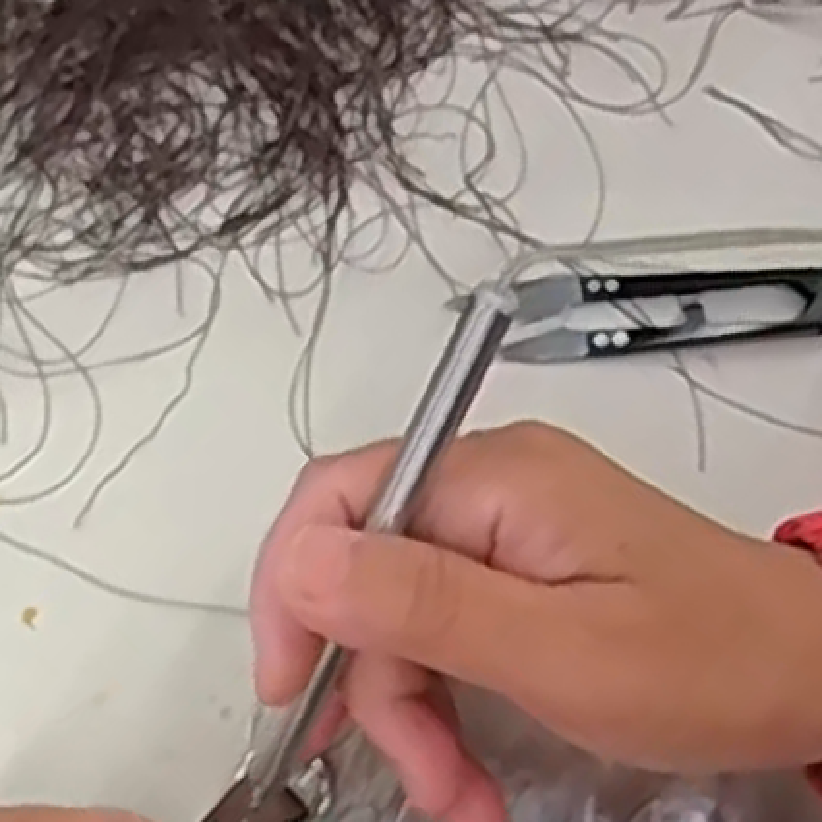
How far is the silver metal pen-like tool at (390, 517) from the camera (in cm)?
27.3
